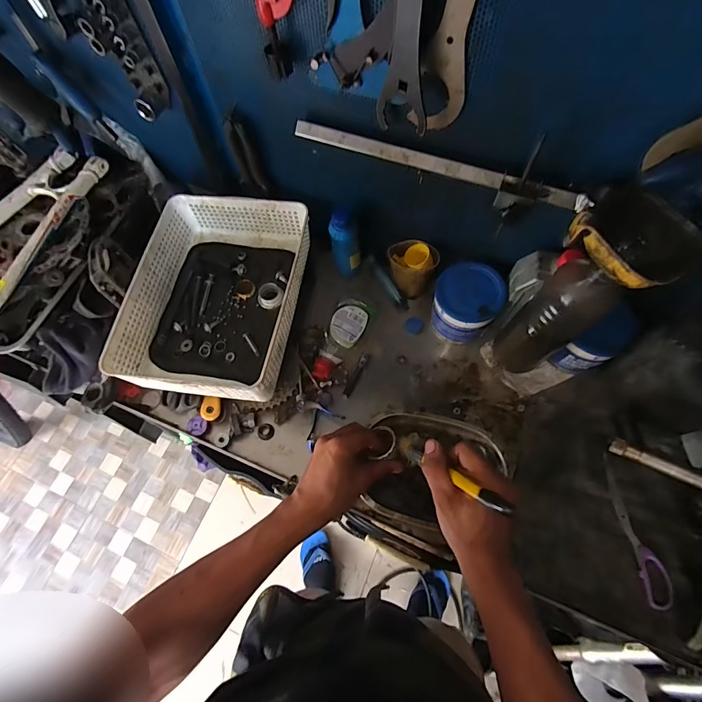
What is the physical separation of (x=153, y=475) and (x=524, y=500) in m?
1.334

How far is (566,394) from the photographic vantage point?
0.597 meters

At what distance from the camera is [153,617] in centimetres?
34.3

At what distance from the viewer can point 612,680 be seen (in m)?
0.831

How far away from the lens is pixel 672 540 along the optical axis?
20.26 inches

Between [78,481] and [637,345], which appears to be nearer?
[637,345]

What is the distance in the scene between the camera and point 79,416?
5.087 feet

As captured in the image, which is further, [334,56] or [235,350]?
[235,350]

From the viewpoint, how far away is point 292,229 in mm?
674

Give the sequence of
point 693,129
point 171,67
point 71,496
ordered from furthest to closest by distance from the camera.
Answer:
point 71,496 → point 171,67 → point 693,129

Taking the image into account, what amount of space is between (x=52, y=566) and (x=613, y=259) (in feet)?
5.891

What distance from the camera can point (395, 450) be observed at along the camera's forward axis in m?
0.473

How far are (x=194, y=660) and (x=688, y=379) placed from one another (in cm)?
61.6

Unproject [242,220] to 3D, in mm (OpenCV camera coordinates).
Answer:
(-193, -232, 687)

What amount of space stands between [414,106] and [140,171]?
0.556 metres

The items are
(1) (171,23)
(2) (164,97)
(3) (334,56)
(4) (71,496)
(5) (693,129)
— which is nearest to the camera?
(5) (693,129)

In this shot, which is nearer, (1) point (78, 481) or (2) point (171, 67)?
(2) point (171, 67)

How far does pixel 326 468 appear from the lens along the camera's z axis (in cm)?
43.3

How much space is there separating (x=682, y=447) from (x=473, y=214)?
1.512ft

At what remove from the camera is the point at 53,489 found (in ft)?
4.663

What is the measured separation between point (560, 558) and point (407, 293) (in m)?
0.457

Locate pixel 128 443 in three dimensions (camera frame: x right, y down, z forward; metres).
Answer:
(-0.881, 0.365, 1.526)

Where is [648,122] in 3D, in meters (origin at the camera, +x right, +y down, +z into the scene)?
(0.292, -0.224, 0.378)
